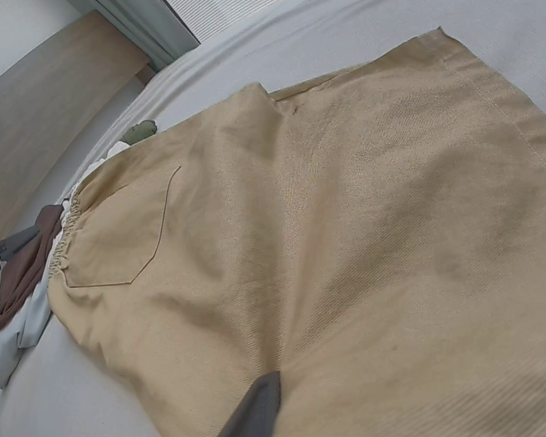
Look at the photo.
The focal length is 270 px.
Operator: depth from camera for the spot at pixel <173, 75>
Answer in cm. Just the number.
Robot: 84.1
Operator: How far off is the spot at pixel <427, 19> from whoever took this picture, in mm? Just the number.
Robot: 213
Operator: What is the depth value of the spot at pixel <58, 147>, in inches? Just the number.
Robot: 33.4
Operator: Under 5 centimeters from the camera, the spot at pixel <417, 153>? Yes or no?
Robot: no
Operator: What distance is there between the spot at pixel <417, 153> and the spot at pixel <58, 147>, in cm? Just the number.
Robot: 115.5
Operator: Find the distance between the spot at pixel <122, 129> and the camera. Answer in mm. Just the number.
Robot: 717
